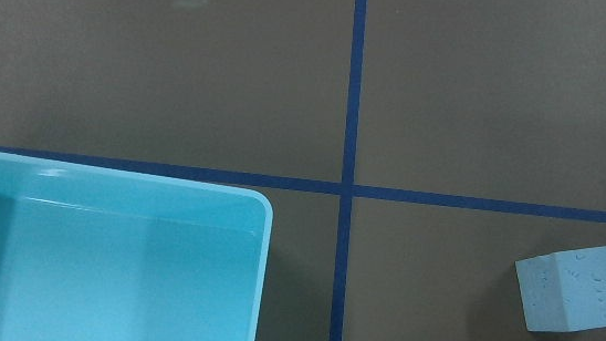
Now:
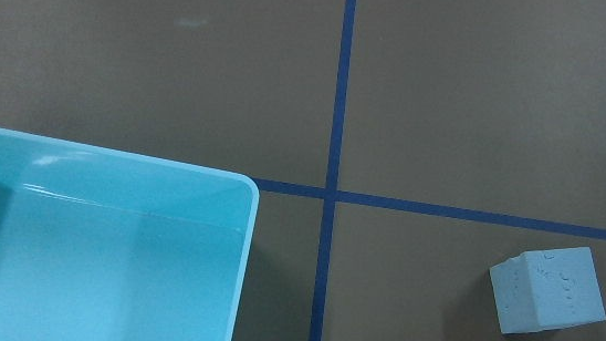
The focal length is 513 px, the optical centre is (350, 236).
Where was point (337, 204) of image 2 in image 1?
[354, 199]
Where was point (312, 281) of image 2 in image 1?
[330, 283]
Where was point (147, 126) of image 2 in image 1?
[151, 123]
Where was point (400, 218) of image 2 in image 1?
[422, 212]
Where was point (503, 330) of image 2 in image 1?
[530, 327]
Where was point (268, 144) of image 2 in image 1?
[279, 137]
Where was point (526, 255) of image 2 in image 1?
[557, 255]
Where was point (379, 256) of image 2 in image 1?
[400, 253]
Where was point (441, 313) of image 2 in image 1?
[465, 311]
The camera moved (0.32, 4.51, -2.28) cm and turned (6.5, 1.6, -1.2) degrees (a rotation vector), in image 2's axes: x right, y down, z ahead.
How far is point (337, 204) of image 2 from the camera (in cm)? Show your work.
Match in image 1: (354, 199)
Lens distortion: small
With the camera's turn undone = (354, 199) rotated by (-6.5, -1.6, 1.2) degrees = (340, 257)
Disparity in y = 257 - 204 = 53 px
Pixels from centre = 257 - 236 = 21 px
Depth = (focal length * move down - pixels from centre * move ahead) / disparity = (513 * 4.51 - 21 * (-2.28)) / 53 = (2313.63 - (-47.88)) / 53 = 2361.51 / 53 = 44.6 cm
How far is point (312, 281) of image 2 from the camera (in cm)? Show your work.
Match in image 1: (330, 283)
Lens distortion: small
With the camera's turn undone = (330, 283) rotated by (-6.5, -1.6, 1.2) degrees = (314, 342)
Disparity in y = 342 - 281 = 61 px
Pixels from centre = 342 - 236 = 106 px
Depth = (focal length * move down - pixels from centre * move ahead) / disparity = (513 * 4.51 - 106 * (-2.28)) / 61 = (2313.63 - (-241.68)) / 61 = 2555.31 / 61 = 41.9 cm
